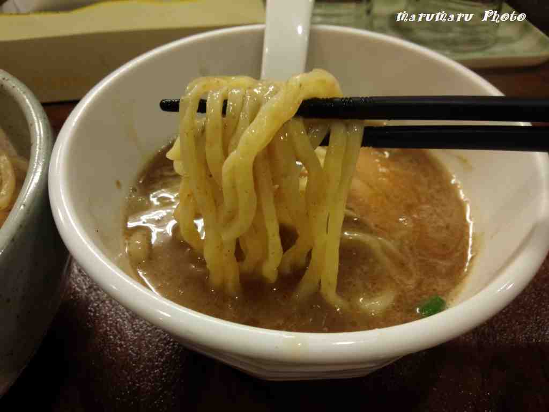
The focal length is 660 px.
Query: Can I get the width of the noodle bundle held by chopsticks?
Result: 5.0 centimeters
